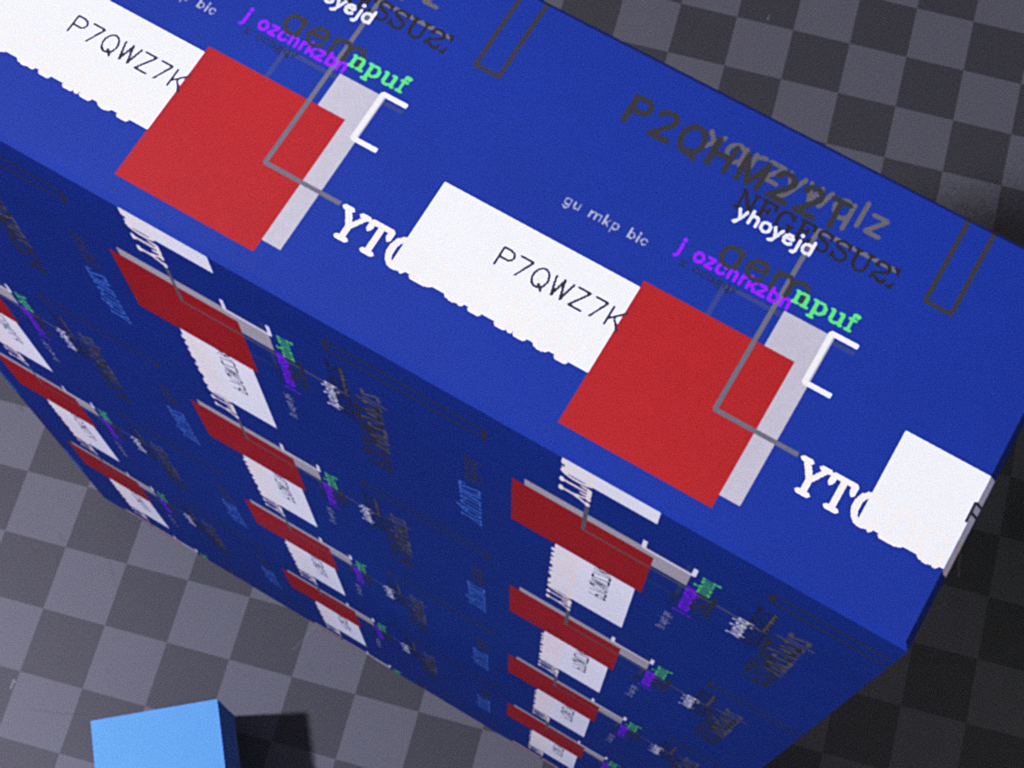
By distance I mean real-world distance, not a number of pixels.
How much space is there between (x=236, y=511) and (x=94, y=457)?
0.067 m

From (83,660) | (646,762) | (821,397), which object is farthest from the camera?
(83,660)

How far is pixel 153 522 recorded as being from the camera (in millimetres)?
480

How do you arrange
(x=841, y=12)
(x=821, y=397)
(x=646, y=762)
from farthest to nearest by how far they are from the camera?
(x=841, y=12), (x=646, y=762), (x=821, y=397)

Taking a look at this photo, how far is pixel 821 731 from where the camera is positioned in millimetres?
472

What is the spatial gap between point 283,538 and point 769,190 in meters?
0.191

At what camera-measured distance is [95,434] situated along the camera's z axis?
394mm

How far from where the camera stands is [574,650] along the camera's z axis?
1.000ft

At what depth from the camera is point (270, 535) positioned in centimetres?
38.2

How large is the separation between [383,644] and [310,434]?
181 mm

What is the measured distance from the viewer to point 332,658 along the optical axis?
0.478 m

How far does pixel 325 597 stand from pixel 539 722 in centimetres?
6.2

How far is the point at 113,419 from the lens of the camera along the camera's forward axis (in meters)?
0.361

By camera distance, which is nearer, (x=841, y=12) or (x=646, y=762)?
(x=646, y=762)

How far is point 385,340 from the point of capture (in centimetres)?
20.7

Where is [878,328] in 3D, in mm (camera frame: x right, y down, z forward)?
(45, -7, 208)

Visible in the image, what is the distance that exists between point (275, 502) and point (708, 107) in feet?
0.507

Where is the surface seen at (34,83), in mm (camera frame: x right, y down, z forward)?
(-62, -39, 219)

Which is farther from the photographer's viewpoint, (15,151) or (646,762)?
(646,762)

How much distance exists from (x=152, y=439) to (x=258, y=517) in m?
0.030

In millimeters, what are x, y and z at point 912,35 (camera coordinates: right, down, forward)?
(129, -113, 546)

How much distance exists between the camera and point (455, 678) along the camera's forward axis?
1.382 feet
